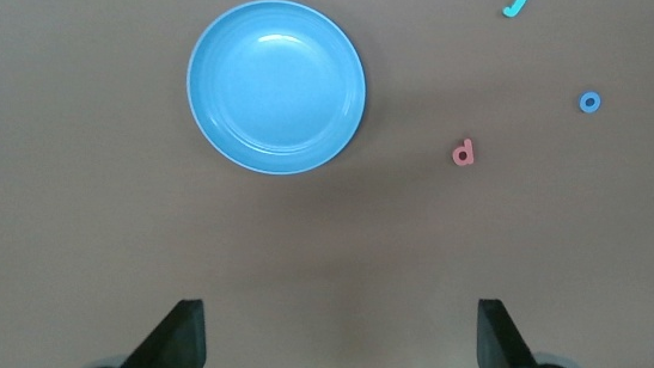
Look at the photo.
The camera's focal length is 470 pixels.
Operator: Should a centred tool travel towards or away from the right side of the frame to grab the salmon-red letter?
Robot: Towards
Operator: From the camera's view, which way would the salmon-red letter have to be slid to move it toward the gripper, left or right?
Robot: Left
